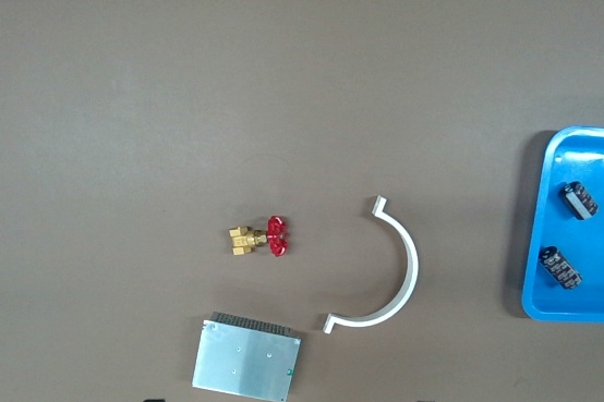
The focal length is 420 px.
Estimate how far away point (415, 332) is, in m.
0.61
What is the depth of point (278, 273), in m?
0.58
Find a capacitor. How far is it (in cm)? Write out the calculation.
Location: (552, 259)
Endpoints: (543, 249), (574, 285)
Size in pixels = √((574 - 543)² + (285 - 249)²) = 48 px
True size ≈ 6.7 cm
Depth = focal length × true size / size in pixels = 420 × 6.7 / 48 = 58.6 cm
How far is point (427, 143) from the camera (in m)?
0.56
